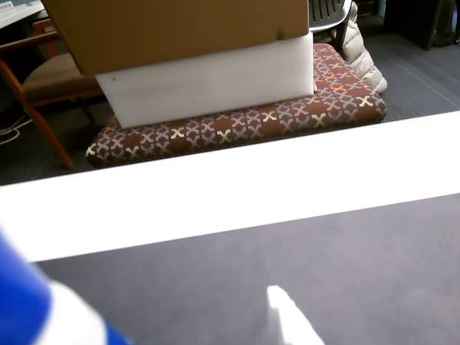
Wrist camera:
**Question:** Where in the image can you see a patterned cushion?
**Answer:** 236,122

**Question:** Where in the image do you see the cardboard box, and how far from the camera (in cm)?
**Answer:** 172,16, 44.3 centimeters

